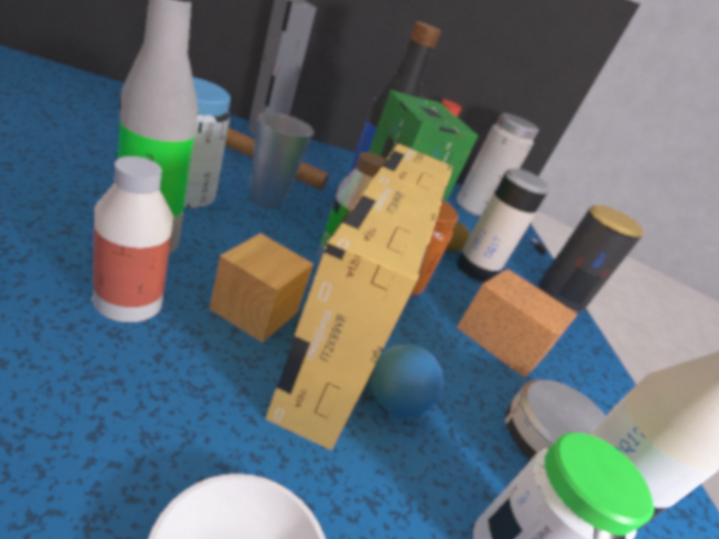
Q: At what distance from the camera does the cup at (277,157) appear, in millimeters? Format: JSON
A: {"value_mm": 568}
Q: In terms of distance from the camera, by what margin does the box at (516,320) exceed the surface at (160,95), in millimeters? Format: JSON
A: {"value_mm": 108}
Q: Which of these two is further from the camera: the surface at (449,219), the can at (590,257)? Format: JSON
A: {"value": "can at (590,257)"}
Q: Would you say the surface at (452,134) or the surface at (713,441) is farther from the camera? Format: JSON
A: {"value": "surface at (452,134)"}
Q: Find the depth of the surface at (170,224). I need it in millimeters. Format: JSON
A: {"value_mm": 365}
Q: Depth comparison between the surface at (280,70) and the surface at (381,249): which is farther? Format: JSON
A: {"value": "surface at (280,70)"}
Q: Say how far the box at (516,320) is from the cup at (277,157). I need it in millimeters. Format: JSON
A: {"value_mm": 309}
